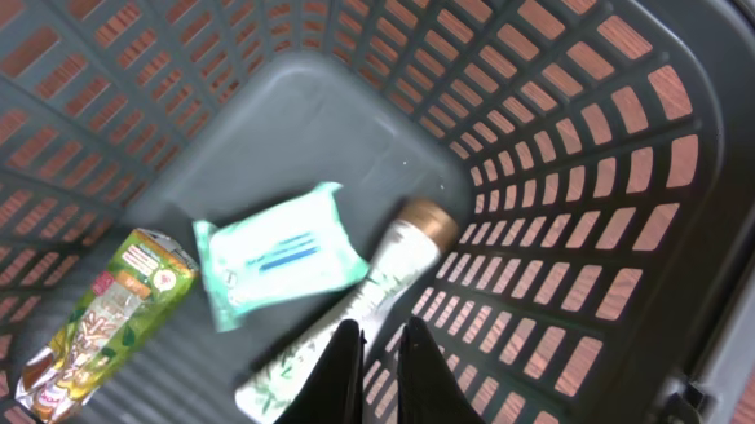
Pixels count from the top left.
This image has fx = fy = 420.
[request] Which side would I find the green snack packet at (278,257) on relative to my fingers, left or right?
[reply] Left
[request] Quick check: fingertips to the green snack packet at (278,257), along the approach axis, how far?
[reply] About 8.3 inches
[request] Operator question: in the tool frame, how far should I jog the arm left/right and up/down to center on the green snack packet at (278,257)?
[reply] Left by 3.1 inches, down by 4.9 inches
